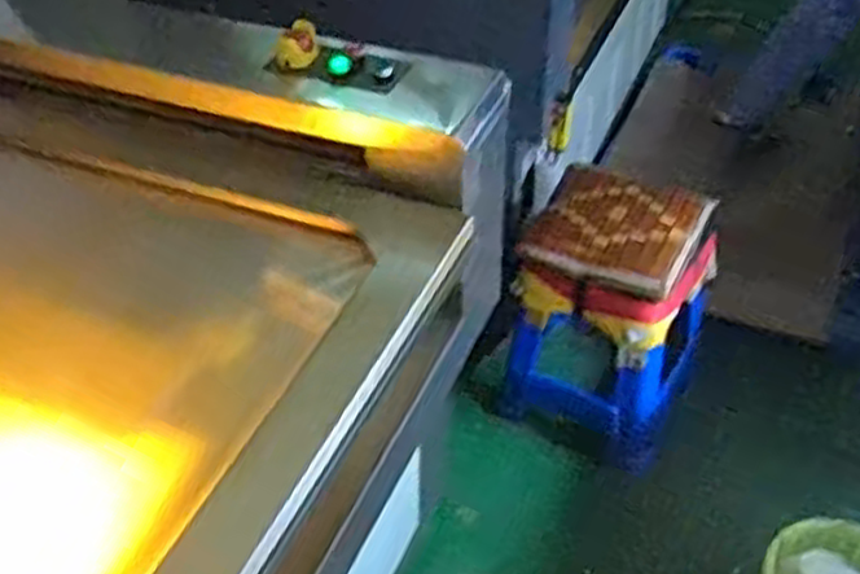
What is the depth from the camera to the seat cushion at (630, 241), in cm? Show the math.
Edges: (542, 210), (694, 254)
True size across the view: about 31.3 cm
Size in pixels = sqrt((694 - 542)^2 + (254 - 210)^2) = 158 px
Focal length: about 910 px
Depth = focal length * true size / size in pixels = 910 * 31.3 / 158 = 180.3 cm
